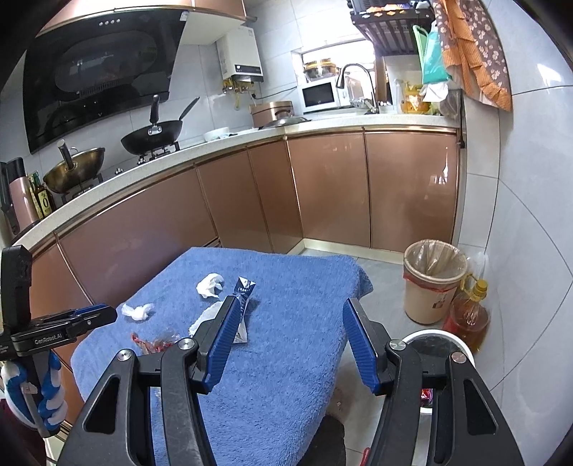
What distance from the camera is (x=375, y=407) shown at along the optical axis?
1.774ft

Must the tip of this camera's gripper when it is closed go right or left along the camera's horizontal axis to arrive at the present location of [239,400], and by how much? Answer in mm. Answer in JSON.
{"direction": "left", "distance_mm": 77}

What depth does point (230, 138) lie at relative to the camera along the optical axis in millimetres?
833

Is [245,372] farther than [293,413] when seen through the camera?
Yes

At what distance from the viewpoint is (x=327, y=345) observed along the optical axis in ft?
1.065

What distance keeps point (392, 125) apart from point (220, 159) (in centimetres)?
76.5

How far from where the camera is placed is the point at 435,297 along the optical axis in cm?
66.7

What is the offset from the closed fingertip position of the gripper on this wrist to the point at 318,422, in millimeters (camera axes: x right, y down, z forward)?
(38, 217, 107)

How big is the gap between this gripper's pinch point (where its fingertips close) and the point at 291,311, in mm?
293

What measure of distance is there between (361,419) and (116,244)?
3.134 feet

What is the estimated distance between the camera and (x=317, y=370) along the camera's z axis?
288 mm

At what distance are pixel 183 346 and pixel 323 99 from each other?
5.625ft

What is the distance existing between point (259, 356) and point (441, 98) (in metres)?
0.844

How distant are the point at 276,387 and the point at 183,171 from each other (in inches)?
29.06

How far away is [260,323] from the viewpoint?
0.394 metres

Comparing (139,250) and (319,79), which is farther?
(319,79)

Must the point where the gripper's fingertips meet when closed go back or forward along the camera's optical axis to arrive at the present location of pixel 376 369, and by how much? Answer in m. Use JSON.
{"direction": "back", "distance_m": 0.062}

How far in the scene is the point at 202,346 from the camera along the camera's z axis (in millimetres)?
74

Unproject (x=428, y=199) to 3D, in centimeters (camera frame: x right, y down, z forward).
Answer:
(64.7, -20.9, 88.5)

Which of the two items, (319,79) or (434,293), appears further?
(319,79)

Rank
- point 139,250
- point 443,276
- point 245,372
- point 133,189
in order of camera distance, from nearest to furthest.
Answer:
point 245,372
point 133,189
point 139,250
point 443,276

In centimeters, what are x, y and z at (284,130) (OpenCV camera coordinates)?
(-3.5, -62.6, 110.4)

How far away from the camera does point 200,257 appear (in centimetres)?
66.8

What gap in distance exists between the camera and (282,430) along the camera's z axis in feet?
0.689

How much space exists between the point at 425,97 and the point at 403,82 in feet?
2.459

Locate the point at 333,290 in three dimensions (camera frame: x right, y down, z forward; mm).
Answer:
(85, 94, 435)

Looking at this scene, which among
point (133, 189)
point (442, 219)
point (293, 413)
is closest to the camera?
point (293, 413)
